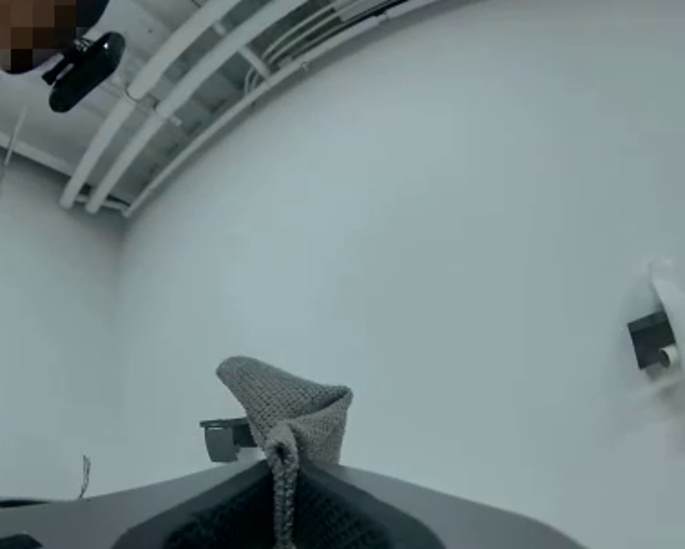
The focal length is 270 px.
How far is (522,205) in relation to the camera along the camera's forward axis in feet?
2.356

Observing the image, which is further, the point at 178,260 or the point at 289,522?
the point at 178,260

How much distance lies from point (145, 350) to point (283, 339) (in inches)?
36.57

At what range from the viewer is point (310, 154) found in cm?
109.1

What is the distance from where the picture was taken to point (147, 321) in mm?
1259

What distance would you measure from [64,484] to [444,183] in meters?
2.239

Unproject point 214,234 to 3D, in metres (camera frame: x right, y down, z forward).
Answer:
(-0.578, -0.199, 1.189)

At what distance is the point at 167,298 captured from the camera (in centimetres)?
122.6

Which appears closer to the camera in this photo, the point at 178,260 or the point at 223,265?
the point at 223,265

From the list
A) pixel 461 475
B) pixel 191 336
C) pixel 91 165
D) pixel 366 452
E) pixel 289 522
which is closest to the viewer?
pixel 289 522

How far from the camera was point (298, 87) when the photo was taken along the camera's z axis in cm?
129.8

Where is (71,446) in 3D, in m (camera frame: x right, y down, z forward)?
(-1.494, 0.926, 0.883)

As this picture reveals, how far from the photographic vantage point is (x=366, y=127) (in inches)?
40.16

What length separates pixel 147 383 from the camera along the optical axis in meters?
1.107

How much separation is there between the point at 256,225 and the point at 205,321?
1.490 feet

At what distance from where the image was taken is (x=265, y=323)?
91.6 cm

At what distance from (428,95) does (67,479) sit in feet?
8.207
